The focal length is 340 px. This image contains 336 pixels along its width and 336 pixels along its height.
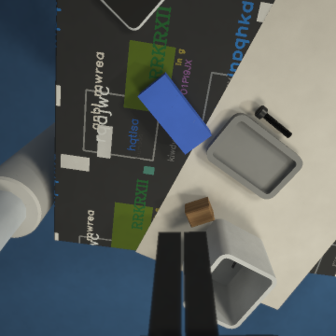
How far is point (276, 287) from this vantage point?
494mm

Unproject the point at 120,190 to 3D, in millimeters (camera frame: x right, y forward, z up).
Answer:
(-61, 439, -30)

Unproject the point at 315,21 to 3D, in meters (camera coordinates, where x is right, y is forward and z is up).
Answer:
(0.155, 0.350, 0.154)

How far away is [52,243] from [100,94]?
107.9cm

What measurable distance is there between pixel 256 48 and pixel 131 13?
138 millimetres

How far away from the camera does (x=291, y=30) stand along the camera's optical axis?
35.5 cm

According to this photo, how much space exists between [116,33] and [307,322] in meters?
1.519

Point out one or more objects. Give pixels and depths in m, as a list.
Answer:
- tray [253,156]: 0.410 m
- block [175,113]: 0.375 m
- bin [237,280]: 0.471 m
- bolt [272,120]: 0.383 m

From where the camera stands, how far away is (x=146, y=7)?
34.5 cm

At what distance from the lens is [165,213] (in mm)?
450

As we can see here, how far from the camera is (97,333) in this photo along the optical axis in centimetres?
151.9

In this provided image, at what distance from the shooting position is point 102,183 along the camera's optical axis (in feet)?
1.431

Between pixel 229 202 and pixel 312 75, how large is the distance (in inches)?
7.24

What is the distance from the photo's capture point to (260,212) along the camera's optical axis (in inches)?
17.49

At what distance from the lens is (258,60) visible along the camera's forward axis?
0.368m
